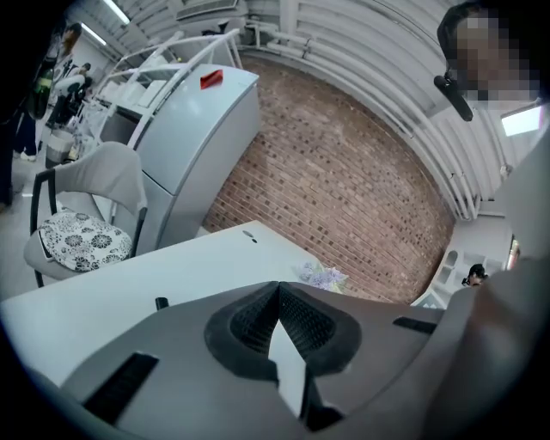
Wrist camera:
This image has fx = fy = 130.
extra depth of the surface at <375, 120> over the white fridge seen at <189, 145> = 21.7 in
the surface at <325, 179> camera range = 46.8 in
the surface at <221, 250> depth (from camera) = 13.3 in
camera-to-surface at <362, 216> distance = 47.7 in
further back: the surface at <370, 136> or the surface at <278, 332> = The surface at <370, 136>
Distance (the surface at <375, 120>, the white fridge seen at <189, 145>) = 75.5 in
Euclidean distance the surface at <278, 332> to the surface at <370, 136> = 71.8 in
